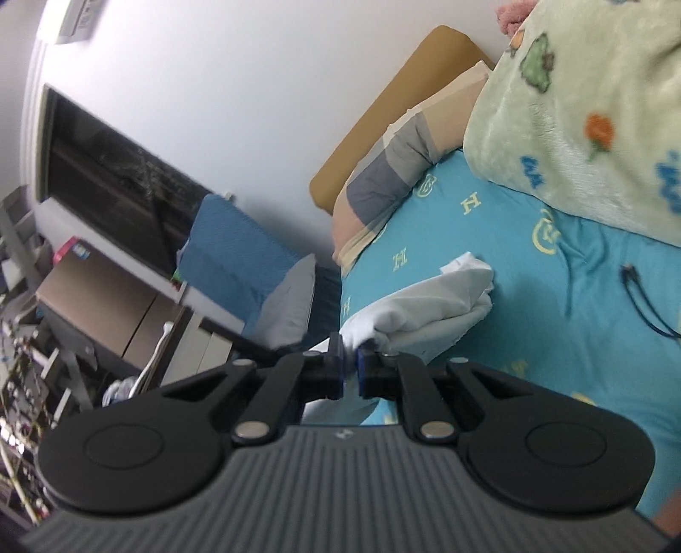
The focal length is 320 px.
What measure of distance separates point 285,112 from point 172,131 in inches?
21.78

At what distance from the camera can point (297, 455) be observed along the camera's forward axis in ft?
0.162

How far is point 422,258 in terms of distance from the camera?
23.86 inches

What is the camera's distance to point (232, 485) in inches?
1.59

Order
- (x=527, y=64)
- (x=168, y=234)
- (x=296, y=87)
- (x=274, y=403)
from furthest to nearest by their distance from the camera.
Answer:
(x=168, y=234) → (x=296, y=87) → (x=527, y=64) → (x=274, y=403)

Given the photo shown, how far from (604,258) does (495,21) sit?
103.6cm

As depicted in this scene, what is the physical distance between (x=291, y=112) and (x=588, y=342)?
119.9 centimetres

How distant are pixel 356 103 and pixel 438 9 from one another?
491 mm

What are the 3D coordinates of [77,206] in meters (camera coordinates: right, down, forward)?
(-1.866, -0.413, 1.577)

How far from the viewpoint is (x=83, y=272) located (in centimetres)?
151.6

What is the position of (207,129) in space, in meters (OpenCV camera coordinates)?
(-0.596, -0.584, 1.184)

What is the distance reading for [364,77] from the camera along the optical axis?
3.319ft

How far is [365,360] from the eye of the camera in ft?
0.337

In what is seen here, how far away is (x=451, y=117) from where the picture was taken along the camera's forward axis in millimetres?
674

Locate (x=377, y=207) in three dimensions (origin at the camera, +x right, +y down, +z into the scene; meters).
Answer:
(0.082, -0.152, 0.824)

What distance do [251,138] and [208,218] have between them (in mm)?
385

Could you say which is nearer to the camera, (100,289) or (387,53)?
(387,53)

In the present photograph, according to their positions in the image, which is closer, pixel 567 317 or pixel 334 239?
pixel 567 317

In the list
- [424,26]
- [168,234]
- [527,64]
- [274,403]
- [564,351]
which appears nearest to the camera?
[274,403]

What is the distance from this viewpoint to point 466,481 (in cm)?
4.1

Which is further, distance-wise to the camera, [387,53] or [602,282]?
[387,53]

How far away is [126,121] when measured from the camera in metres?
1.138

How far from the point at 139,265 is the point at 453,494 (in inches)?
90.10
